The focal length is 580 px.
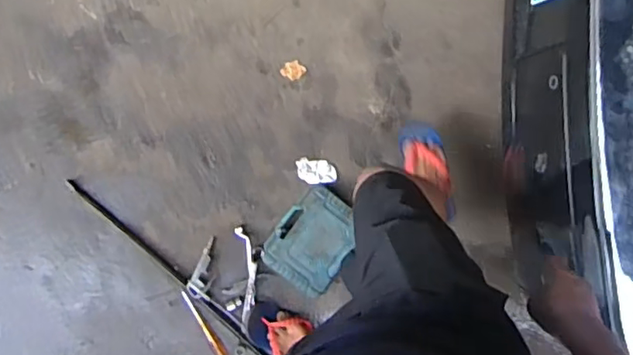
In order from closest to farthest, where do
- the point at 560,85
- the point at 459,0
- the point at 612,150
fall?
1. the point at 612,150
2. the point at 560,85
3. the point at 459,0

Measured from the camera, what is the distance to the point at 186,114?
55.44 inches

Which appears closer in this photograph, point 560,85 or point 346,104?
point 560,85

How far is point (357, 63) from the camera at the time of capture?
4.823 ft

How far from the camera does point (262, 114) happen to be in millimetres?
1427

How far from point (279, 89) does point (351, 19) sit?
10.24 inches

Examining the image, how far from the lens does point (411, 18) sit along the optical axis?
1464 mm

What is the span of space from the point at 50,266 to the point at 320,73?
0.79m

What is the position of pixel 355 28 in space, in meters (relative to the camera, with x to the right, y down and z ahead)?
(0.099, -0.381, 1.470)

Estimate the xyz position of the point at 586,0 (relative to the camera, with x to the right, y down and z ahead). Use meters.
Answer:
(0.387, -0.255, 0.828)

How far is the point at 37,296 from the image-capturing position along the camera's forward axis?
1.35 m

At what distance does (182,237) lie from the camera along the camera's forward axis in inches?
55.17

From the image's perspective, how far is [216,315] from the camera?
1391 millimetres

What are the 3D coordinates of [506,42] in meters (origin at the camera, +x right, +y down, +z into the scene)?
(0.358, -0.255, 1.087)

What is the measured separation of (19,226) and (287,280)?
639mm

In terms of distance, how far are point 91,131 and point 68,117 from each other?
0.07 metres

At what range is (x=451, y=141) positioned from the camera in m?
1.47

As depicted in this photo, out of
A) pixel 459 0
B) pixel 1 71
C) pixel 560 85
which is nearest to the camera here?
pixel 560 85

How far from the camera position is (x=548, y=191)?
3.452 feet

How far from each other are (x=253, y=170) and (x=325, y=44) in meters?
0.37

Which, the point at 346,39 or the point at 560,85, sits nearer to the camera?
the point at 560,85

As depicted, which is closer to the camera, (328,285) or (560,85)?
(560,85)

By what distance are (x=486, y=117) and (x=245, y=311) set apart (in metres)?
0.76
